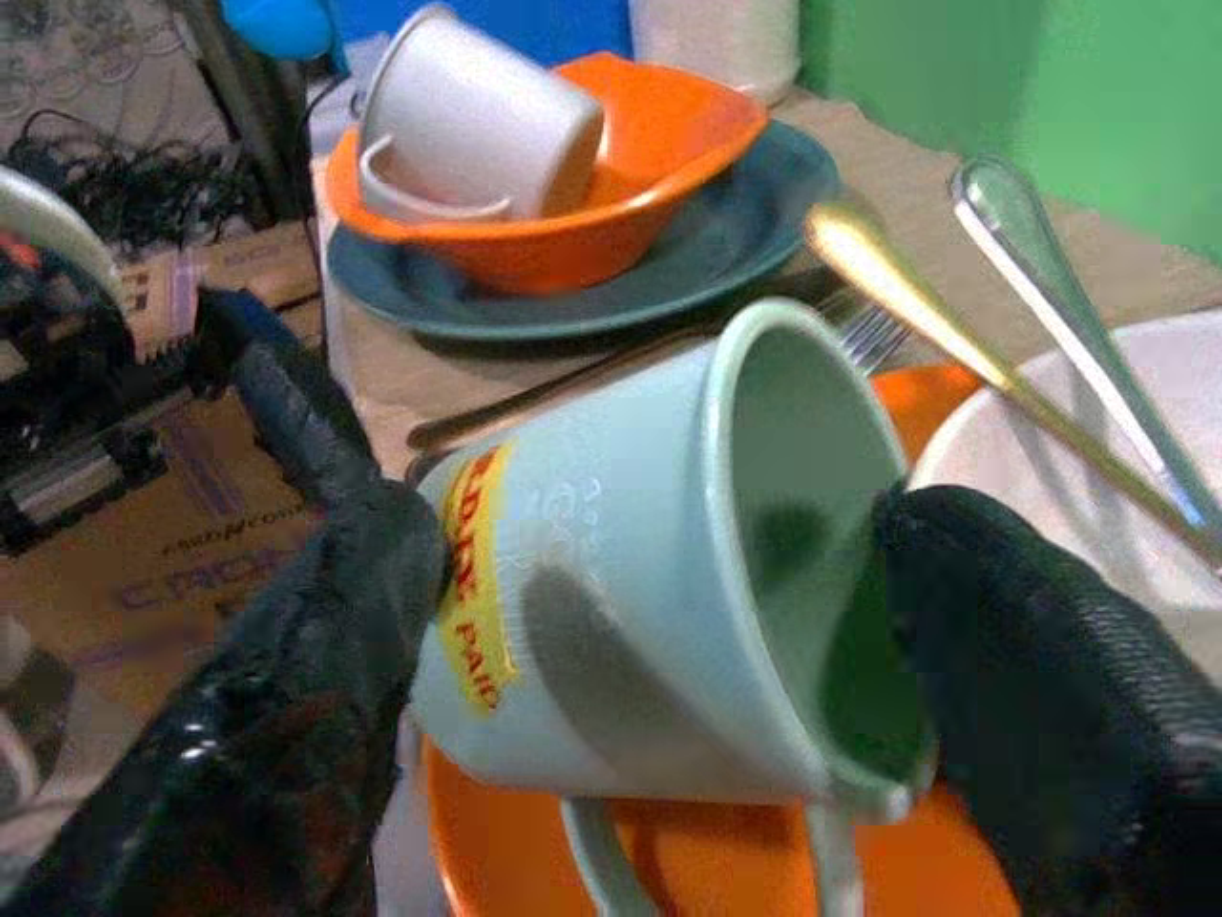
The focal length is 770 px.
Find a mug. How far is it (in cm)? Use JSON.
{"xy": [472, 134], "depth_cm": 28.8}
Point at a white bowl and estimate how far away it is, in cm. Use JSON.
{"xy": [986, 449], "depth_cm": 16.6}
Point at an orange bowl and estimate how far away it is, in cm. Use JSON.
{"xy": [676, 128], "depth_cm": 34.6}
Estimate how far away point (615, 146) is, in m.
0.367
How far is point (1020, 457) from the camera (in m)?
0.169
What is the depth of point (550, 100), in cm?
29.5
